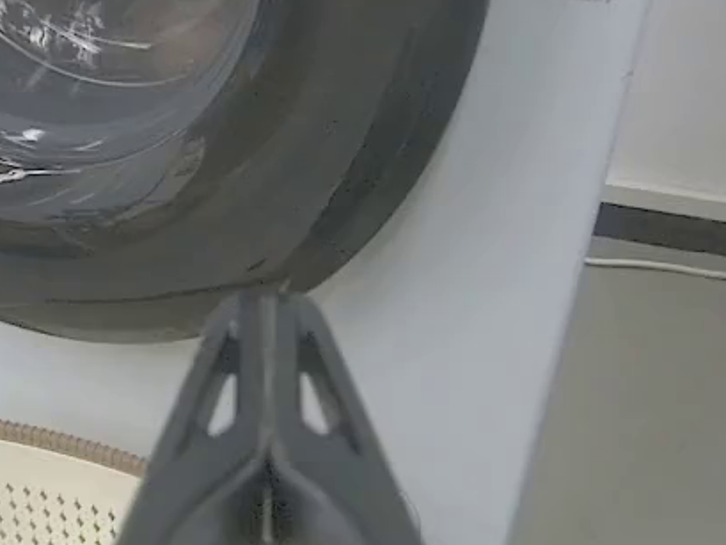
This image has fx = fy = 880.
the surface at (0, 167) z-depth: 481 millimeters.
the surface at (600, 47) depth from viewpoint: 378 millimeters.
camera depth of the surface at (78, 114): 507 millimeters.
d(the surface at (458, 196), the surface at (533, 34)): 87 millimeters.
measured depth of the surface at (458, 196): 436 millimeters.
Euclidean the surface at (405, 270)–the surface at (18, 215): 217 millimeters.
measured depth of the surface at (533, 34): 382 millimeters.
